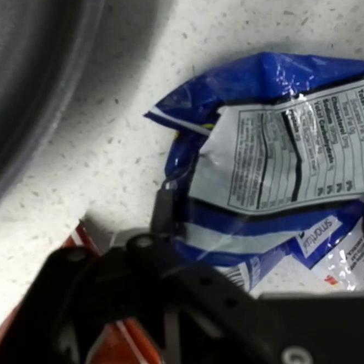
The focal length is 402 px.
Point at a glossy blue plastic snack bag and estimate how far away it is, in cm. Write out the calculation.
Pixel: (308, 155)
Edges: (295, 257), (307, 55)
Size in the image = √((307 - 295)² + (257 - 55)²) = 202 px
Actual size ≈ 7.9 cm
Distance = focal length · actual size / size in the image = 402 · 7.9 / 202 = 15.7 cm
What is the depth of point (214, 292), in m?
0.086
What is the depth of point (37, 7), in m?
0.148
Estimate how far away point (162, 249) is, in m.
0.111
